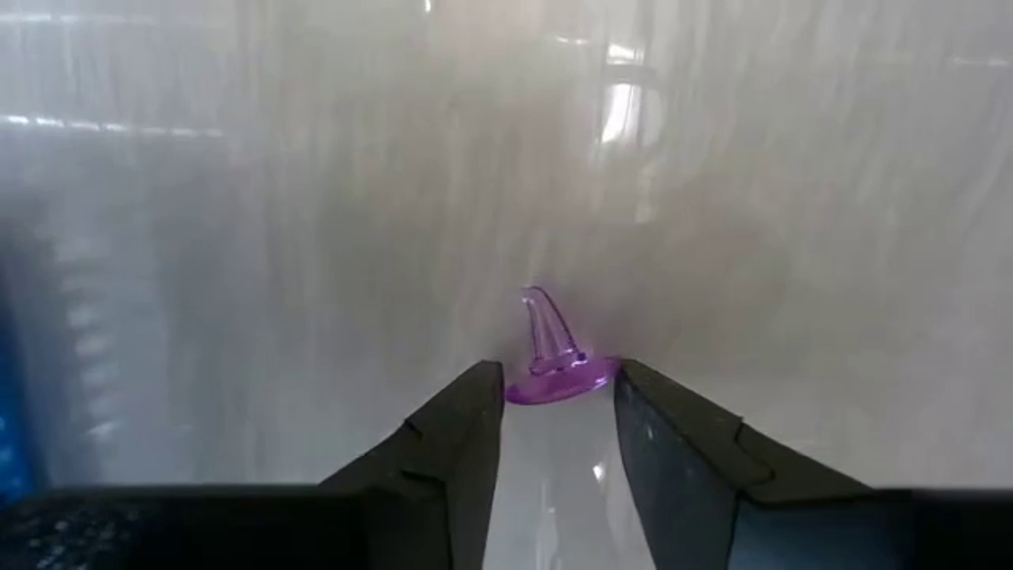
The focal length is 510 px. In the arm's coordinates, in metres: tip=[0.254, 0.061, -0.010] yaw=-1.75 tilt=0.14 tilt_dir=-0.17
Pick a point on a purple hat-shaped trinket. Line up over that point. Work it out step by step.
Purple hat-shaped trinket: pixel (567, 372)
Spot straight below the gripper: (558, 379)
Gap right in the picture ≈ 0.001 m
Gap up in the picture ≈ 0.003 m
Picture right, in the arm's axes = (cos(yaw), sin(yaw)) = (cos(-1.75), sin(-1.75)) = (-0.178, -0.984)
Picture up, in the arm's axes = (-sin(yaw), cos(yaw)) = (0.984, -0.178)
Move = gap right · picture right + gap up · picture up = 0.001 · (-0.178, -0.984) + 0.003 · (0.984, -0.178) = (0.003, -0.002) m
Target = tip + move = (0.254, 0.061) + (0.003, -0.002) = (0.257, 0.059) m
Length of the move = √(0.003² + (-0.002)²) = 0.004 m
Lined up before the move (within 0.02 m)? 0.004 < 0.02, so yes
